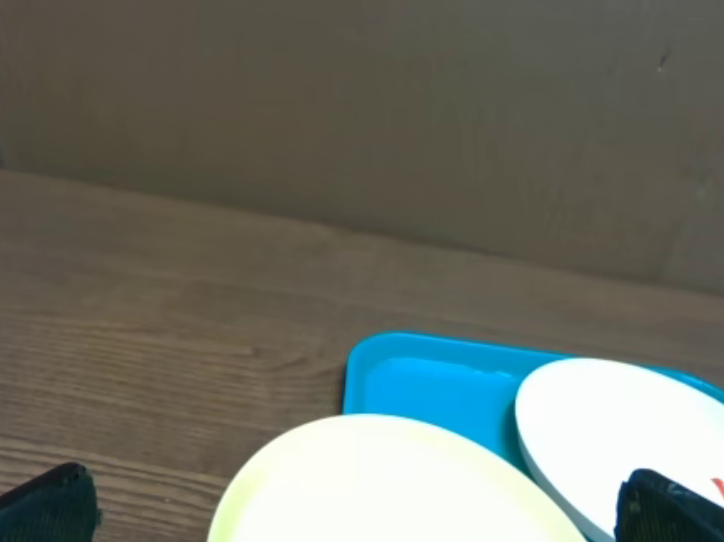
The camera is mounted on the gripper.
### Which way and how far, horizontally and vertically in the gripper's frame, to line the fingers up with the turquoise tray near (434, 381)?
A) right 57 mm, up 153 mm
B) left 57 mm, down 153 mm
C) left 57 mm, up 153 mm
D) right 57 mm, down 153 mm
D)

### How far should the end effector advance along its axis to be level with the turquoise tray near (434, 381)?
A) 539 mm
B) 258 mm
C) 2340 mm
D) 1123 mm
B)

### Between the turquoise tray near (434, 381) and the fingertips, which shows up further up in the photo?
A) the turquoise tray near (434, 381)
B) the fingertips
A)

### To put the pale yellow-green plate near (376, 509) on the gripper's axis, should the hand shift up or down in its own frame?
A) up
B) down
B)

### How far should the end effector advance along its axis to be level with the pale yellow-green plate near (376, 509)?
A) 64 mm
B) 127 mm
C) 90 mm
B)

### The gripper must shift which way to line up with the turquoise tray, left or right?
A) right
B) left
A)

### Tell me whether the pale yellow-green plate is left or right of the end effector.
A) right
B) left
A)

